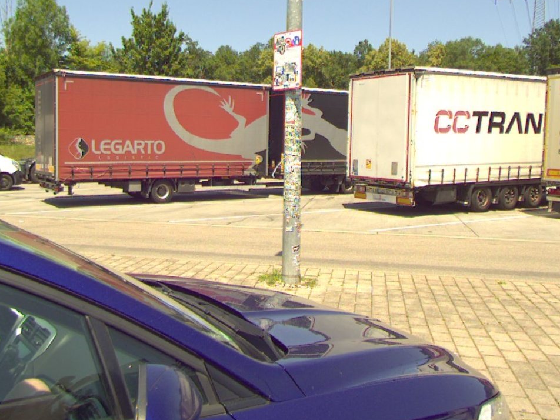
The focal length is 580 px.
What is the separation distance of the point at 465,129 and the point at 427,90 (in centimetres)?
200

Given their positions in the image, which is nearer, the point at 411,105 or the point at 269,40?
the point at 269,40

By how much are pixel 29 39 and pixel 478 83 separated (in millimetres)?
31739

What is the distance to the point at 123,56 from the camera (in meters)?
42.7

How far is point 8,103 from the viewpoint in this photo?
36.2 metres

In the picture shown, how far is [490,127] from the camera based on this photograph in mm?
18264

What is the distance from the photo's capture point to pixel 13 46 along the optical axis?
38647 mm

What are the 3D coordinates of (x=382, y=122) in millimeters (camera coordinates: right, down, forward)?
(2872, -2422, 16874)

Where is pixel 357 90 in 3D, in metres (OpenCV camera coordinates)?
(2.28, -3.47, 17.63)

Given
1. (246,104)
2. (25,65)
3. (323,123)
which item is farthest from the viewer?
(25,65)

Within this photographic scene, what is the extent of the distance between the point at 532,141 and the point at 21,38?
113 ft

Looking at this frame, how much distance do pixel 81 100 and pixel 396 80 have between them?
30.3ft

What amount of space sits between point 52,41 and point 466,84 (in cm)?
3148

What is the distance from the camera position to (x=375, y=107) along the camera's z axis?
17.0 meters

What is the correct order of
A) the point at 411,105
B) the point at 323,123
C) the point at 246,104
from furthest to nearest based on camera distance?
the point at 323,123 > the point at 246,104 > the point at 411,105

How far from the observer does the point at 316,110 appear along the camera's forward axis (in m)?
22.4

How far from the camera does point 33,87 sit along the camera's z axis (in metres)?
18.1

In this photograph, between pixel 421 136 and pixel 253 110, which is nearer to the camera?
pixel 421 136

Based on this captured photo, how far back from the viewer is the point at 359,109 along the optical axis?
17550 millimetres

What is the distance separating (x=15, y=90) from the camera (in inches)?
1513

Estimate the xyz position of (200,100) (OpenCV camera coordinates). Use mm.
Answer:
(-2740, -3587, 19383)

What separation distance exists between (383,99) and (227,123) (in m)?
5.82

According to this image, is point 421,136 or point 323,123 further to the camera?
point 323,123
